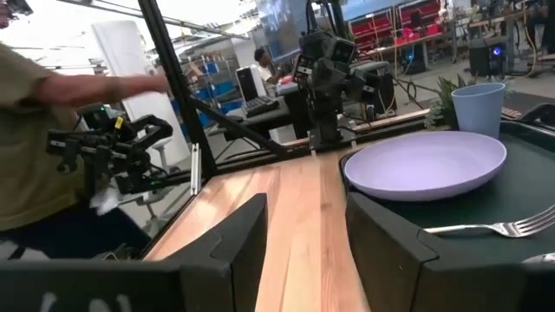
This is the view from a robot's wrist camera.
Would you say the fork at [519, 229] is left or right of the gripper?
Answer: Right.
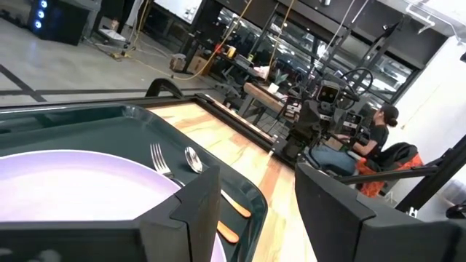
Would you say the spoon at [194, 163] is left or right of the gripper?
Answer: Left.
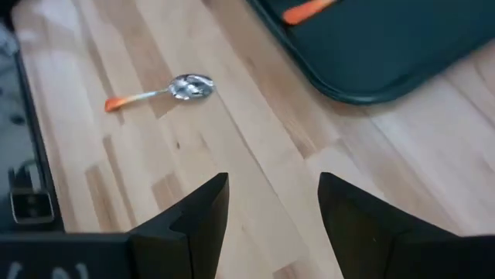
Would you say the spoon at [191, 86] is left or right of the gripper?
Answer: Left.
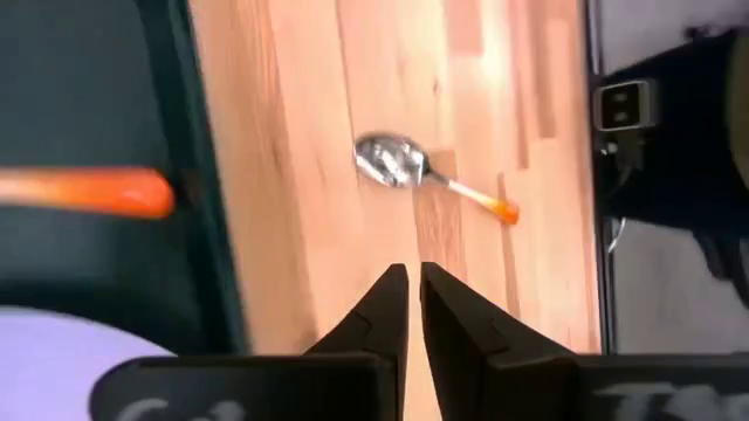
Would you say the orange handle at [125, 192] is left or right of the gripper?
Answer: Left.
